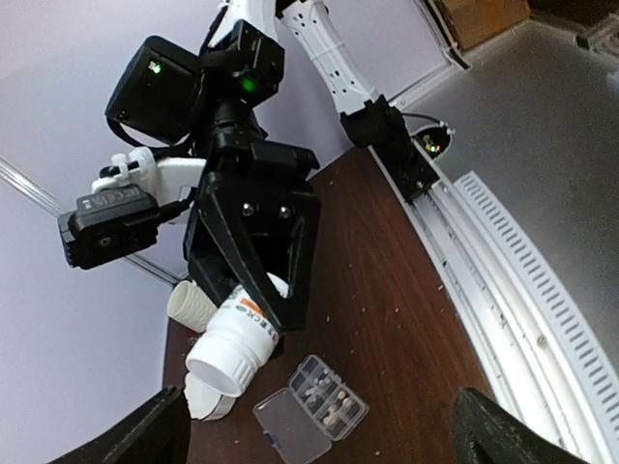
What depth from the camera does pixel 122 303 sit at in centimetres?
78.7

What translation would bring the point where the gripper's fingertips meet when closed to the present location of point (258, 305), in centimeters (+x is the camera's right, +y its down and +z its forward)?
(-2.8, -2.4, 5.2)

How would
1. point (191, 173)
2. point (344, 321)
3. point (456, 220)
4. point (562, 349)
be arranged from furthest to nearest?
point (344, 321) → point (456, 220) → point (562, 349) → point (191, 173)

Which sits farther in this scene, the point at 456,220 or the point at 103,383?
the point at 103,383

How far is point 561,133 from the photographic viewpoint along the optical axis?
38.5 centimetres

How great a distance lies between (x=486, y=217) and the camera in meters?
0.413

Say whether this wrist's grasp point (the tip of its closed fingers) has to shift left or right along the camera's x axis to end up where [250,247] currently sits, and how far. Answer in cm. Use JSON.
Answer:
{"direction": "left", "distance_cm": 3.3}

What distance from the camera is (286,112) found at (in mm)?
691

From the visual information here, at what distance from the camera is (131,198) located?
14.6 centimetres

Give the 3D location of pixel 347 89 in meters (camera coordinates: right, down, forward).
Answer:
(0.044, -0.228, 0.451)

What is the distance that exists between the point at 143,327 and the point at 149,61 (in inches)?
32.14

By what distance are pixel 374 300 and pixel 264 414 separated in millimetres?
239

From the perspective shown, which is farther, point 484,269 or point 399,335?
point 399,335

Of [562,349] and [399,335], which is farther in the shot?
[399,335]

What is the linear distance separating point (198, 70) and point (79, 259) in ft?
0.513

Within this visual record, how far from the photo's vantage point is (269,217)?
16.7cm

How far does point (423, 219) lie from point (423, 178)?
7.8 cm

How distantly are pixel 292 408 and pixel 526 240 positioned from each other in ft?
1.318

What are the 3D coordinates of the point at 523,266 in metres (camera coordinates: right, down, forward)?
(0.252, 0.030, 0.346)

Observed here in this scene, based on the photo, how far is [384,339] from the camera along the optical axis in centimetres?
42.3

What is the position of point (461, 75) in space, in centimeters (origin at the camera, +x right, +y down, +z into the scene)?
(31.2, -36.1, 60.0)

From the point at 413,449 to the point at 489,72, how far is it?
0.684 m

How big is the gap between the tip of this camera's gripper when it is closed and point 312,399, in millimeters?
378

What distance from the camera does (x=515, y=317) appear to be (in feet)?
1.062

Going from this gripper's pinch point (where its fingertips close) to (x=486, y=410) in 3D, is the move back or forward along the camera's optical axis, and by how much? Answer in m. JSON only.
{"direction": "back", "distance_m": 0.019}

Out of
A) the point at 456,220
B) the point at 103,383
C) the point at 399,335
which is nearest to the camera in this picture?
the point at 399,335

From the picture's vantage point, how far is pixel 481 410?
0.076 metres
